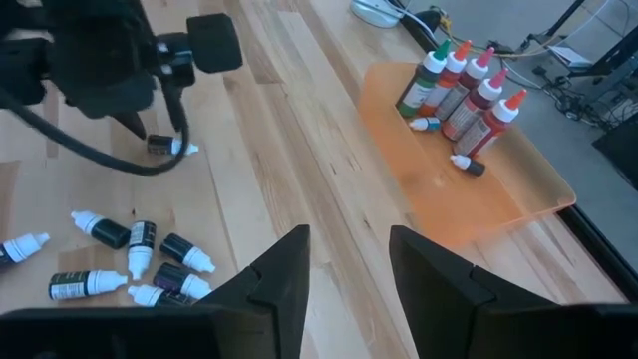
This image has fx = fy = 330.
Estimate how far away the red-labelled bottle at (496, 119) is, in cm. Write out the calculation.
Real span ≈ 10.8 cm
Endpoints: (462, 154), (525, 91)
Span in the image = √((525 − 462)² + (154 − 91)²) = 89 px
Distance from the camera = focal length × real span ÷ span in the image = 330 × 10.8 ÷ 89 = 40.0 cm
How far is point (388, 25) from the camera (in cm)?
63.9
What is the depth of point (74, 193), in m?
0.290
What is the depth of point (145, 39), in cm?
22.4
